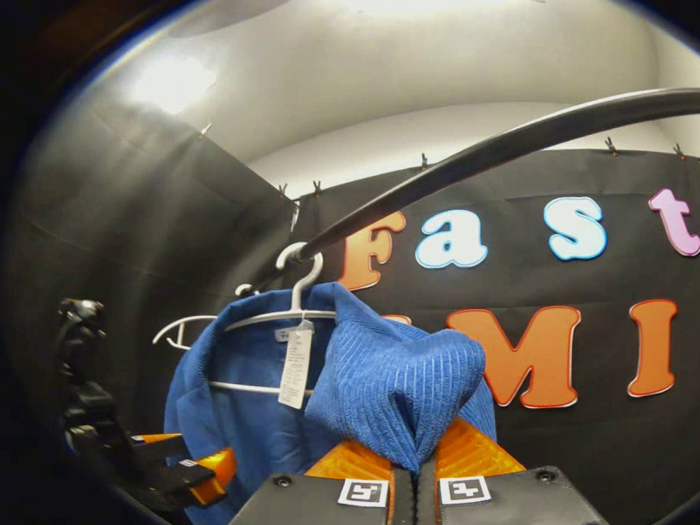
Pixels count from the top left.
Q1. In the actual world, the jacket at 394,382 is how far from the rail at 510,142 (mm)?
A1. 159

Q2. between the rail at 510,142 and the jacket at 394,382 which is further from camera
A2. rail

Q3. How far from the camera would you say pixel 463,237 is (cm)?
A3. 93

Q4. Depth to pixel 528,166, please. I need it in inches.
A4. 37

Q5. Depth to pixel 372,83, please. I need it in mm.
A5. 1655

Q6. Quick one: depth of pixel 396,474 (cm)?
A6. 7

